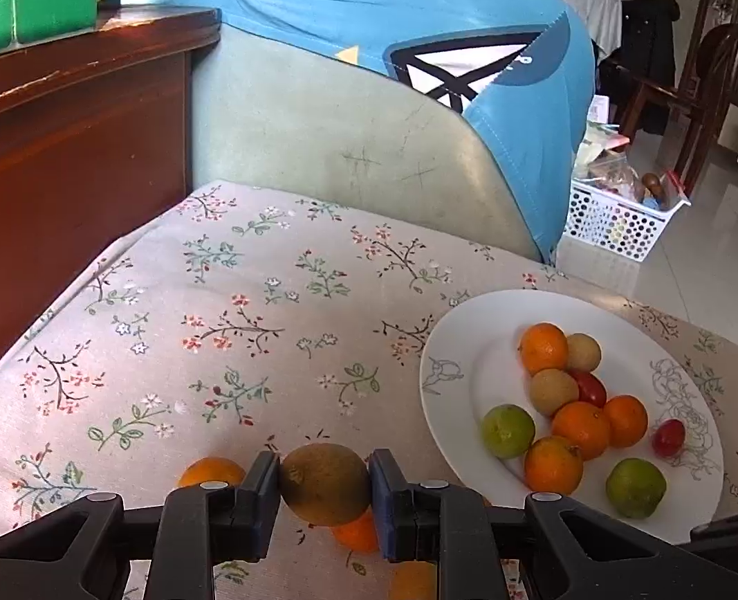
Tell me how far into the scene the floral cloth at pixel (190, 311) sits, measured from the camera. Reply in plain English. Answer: In this image, the depth of the floral cloth at pixel (190, 311) is roughly 31.0 cm.
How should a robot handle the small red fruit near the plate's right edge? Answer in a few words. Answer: Grip lightly to avoid bruising it.
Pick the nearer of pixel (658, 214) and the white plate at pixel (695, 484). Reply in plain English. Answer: Checking pixel (658, 214) against the white plate at pixel (695, 484), the one with less depth is the white plate at pixel (695, 484).
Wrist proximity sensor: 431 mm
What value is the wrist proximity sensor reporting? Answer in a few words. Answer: It reads 431 mm.
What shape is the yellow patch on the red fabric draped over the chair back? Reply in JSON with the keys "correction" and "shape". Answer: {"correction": "The fabric draped over the chair back is blue, not red.", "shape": "triangle"}
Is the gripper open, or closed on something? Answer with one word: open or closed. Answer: Closed
